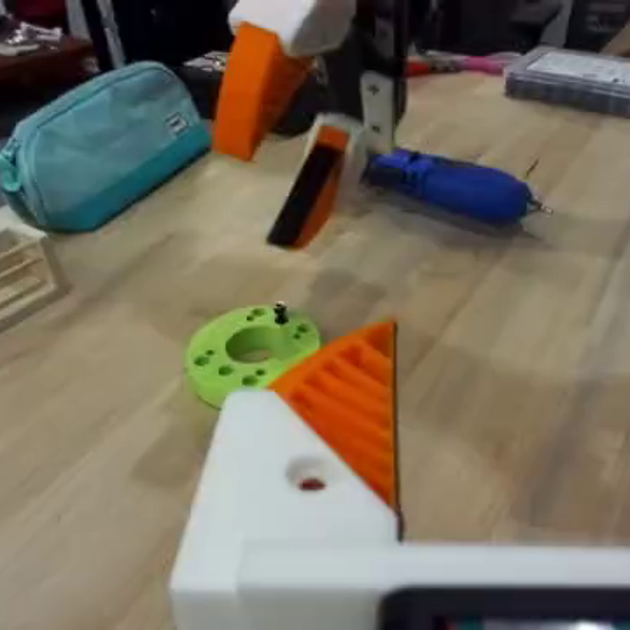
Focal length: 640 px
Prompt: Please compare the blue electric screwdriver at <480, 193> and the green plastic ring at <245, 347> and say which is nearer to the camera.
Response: The green plastic ring

